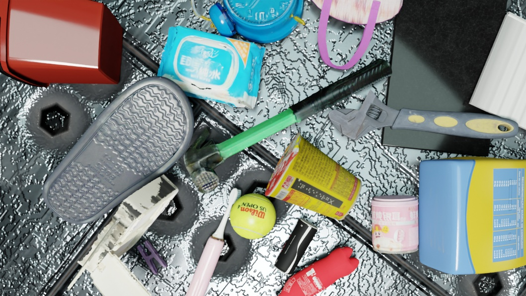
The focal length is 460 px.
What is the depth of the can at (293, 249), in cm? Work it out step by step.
Opposite edges: (309, 222), (281, 271)
True size ≈ 8.3 cm
Size in the image = √((309 - 281)² + (271 - 222)²) = 56 px
Depth = focal length · true size / size in the image = 460 · 8.3 / 56 = 68.2 cm
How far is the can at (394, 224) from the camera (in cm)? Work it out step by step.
Opposite edges: (395, 195), (395, 253)
True size ≈ 8.4 cm
Size in the image = 253 - 195 = 58 px
Depth = focal length · true size / size in the image = 460 · 8.4 / 58 = 66.6 cm
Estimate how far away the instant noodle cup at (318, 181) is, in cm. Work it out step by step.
Opposite edges: (278, 161), (352, 206)
True size ≈ 12.3 cm
Size in the image = √((352 - 278)² + (206 - 161)²) = 87 px
Depth = focal length · true size / size in the image = 460 · 12.3 / 87 = 65.0 cm
